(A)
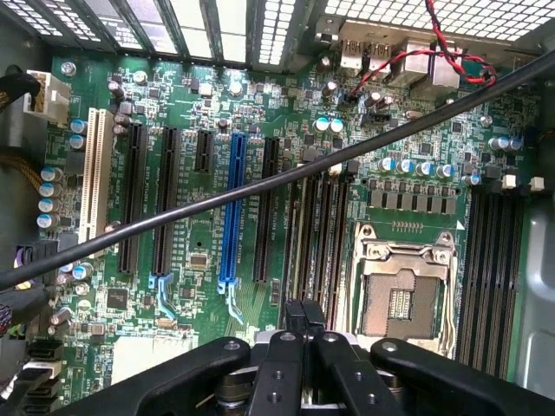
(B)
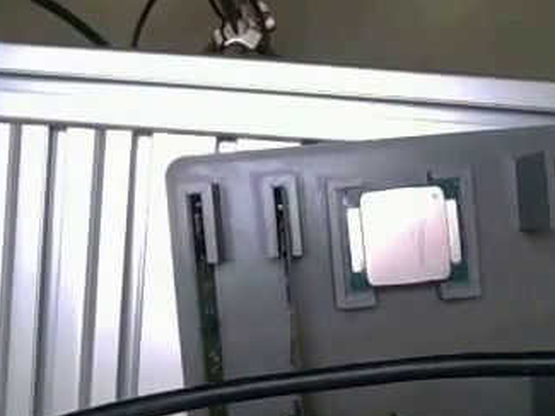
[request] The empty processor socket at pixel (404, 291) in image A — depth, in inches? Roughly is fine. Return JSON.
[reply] {"result_in": 9}
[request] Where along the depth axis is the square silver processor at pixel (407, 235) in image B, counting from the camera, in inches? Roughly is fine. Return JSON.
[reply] {"result_in": 12}
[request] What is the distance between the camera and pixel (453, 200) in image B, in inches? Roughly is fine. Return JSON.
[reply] {"result_in": 12}
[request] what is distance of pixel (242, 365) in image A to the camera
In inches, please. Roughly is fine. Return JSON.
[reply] {"result_in": 4}
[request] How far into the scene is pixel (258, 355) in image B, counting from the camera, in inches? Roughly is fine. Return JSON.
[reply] {"result_in": 12}
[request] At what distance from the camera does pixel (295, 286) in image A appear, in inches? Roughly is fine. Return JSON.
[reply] {"result_in": 9}
